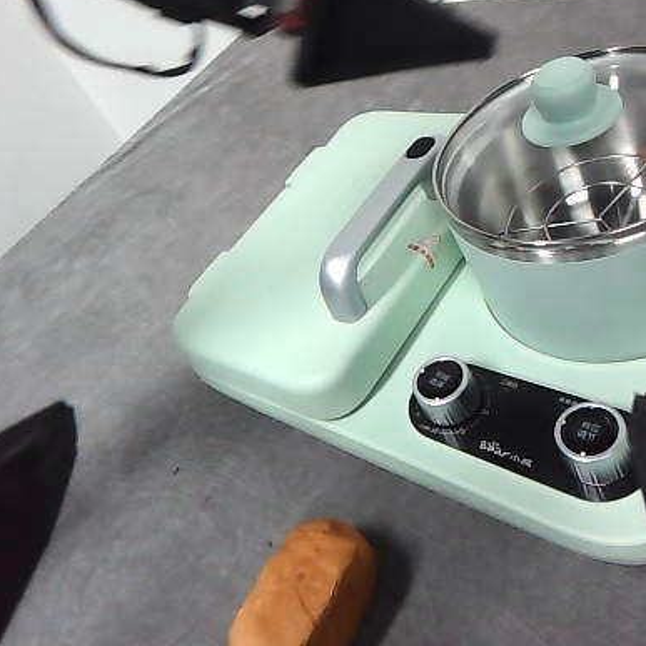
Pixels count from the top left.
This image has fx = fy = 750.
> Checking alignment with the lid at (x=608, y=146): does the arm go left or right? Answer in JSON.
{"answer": "right"}
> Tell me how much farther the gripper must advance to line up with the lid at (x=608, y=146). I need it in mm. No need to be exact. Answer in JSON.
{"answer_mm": 268}
